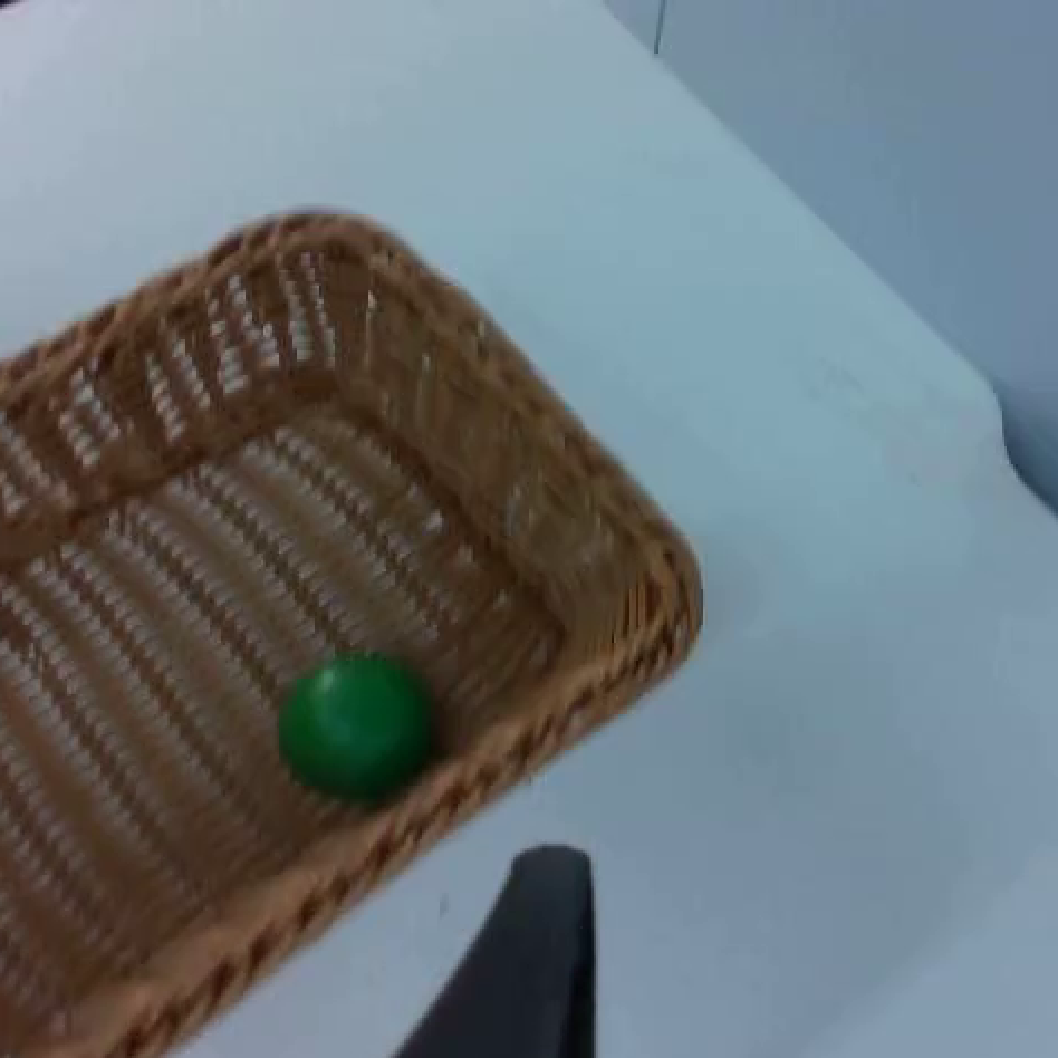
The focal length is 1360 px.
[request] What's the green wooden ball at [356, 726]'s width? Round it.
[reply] 2 inches
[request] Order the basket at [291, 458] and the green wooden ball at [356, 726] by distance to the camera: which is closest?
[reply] the green wooden ball
